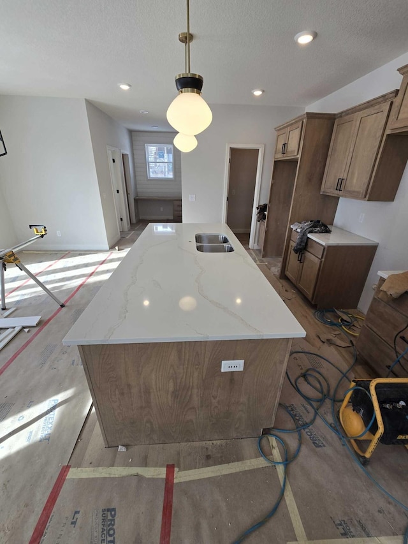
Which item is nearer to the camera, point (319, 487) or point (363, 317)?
point (319, 487)

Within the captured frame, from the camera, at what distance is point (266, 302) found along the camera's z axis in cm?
131

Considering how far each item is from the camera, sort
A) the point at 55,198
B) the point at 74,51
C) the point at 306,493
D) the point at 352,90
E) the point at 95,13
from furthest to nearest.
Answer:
the point at 55,198 > the point at 352,90 > the point at 74,51 > the point at 95,13 > the point at 306,493

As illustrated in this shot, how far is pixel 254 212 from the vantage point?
15.6 ft

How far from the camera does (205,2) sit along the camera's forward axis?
5.25 feet

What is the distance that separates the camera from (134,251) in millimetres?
2078

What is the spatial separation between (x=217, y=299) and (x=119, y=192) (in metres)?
5.81

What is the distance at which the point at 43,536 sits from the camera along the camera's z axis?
1.07 metres

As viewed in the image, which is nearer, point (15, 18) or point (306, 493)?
point (306, 493)

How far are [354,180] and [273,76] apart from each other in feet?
5.32

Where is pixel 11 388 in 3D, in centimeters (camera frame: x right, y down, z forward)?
(-153, 93, 180)

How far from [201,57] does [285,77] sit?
3.76 feet

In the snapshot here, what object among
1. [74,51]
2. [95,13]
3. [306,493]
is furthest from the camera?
[74,51]

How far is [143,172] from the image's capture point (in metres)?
7.38

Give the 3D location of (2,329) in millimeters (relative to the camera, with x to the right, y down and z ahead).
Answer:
(-2185, 621, 2451)

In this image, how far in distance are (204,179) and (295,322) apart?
3.89m

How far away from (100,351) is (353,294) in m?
2.91

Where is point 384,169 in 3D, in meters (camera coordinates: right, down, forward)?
(1.77, -1.01, 2.22)

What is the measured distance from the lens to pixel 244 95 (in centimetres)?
348

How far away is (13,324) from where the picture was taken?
2.46 m

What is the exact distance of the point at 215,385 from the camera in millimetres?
1270

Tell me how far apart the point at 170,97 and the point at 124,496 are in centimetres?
481

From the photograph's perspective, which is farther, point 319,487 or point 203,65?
point 203,65
